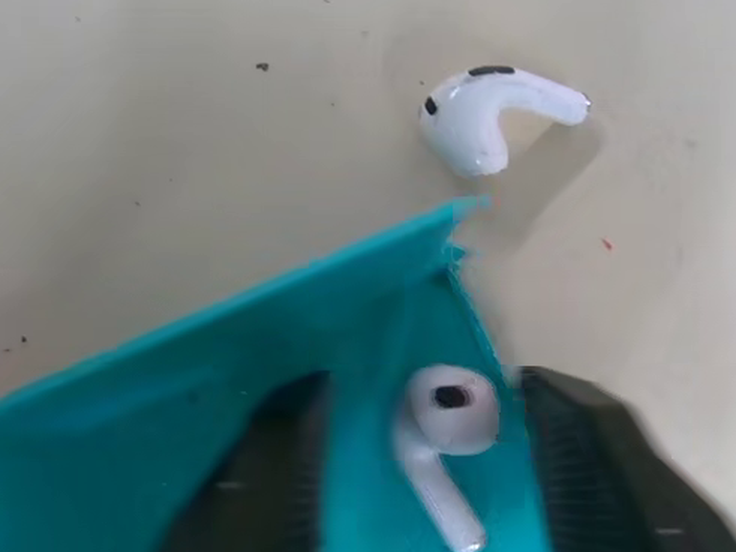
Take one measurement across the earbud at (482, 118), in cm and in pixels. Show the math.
Real span ≈ 2.5 cm
Edge pixels: (435, 148), (549, 79)
Span in pixels = sqrt((549 - 435)^2 + (148 - 79)^2) = 133 px
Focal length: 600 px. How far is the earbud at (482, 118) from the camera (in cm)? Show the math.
Distance = focal length * real span / span in pixels = 600 * 2.5 / 133 = 11.3 cm
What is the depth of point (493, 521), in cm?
10.2
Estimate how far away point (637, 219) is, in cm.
11.9
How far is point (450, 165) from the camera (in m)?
0.117
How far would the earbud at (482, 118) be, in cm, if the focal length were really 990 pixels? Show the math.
Distance = focal length * real span / span in pixels = 990 * 2.5 / 133 = 18.6 cm
